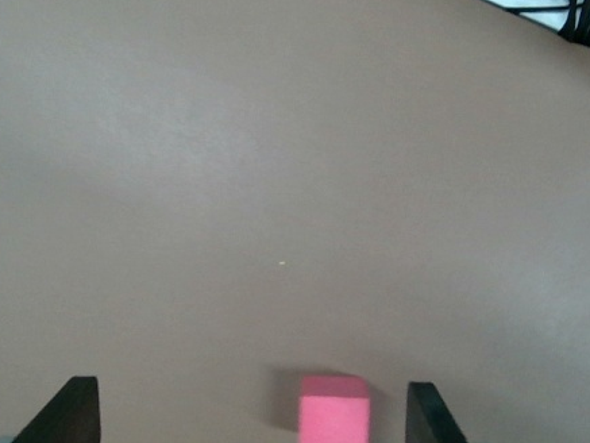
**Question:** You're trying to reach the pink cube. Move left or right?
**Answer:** Right

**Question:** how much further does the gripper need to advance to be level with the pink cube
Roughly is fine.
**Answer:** About 284 mm

